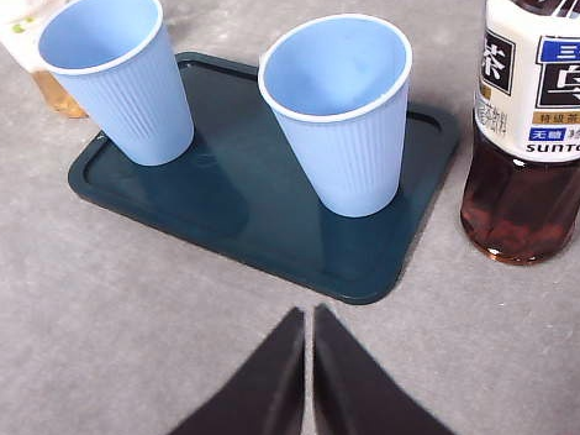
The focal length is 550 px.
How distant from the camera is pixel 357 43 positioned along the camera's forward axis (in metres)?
0.328

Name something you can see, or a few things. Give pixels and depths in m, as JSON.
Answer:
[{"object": "tray", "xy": [261, 187], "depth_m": 0.398}, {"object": "tea bottle", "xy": [553, 82], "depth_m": 0.212}]

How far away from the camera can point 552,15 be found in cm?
19.6

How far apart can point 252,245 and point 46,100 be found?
247 mm

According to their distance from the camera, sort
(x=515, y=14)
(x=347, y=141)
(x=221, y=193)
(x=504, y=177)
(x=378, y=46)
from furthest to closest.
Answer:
(x=221, y=193), (x=378, y=46), (x=347, y=141), (x=504, y=177), (x=515, y=14)

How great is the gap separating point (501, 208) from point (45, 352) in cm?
29.1

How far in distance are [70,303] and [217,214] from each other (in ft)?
0.370

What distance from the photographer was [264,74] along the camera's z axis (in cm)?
30.4

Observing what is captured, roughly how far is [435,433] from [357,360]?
0.023 meters

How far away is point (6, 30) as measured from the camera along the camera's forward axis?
42.0 centimetres

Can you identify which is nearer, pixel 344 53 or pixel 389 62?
pixel 389 62

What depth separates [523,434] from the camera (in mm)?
283

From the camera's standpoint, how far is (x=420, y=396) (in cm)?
30.3

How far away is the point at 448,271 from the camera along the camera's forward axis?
33.8 cm

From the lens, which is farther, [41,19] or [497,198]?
[41,19]

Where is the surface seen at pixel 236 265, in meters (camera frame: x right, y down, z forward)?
(-0.036, 0.031, 0.371)

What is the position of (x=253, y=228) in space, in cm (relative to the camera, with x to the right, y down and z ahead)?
(-2.5, 0.7, 38.0)

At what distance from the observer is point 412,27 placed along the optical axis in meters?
0.465
